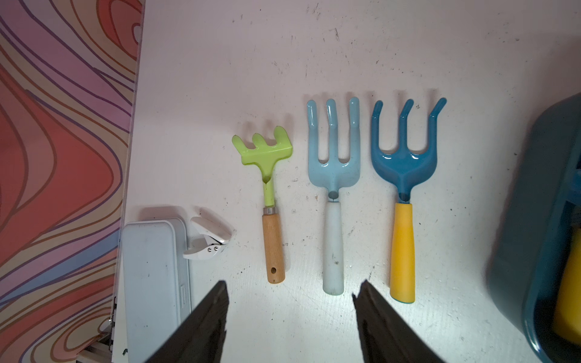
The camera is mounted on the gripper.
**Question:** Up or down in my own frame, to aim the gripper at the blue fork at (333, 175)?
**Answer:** Down

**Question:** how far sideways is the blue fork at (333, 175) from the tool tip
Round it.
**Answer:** Right by 5 cm

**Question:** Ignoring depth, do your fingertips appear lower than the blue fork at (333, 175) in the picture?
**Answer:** Yes

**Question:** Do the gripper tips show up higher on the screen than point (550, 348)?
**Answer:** Yes

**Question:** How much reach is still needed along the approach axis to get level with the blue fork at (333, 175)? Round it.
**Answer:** Approx. 16 cm

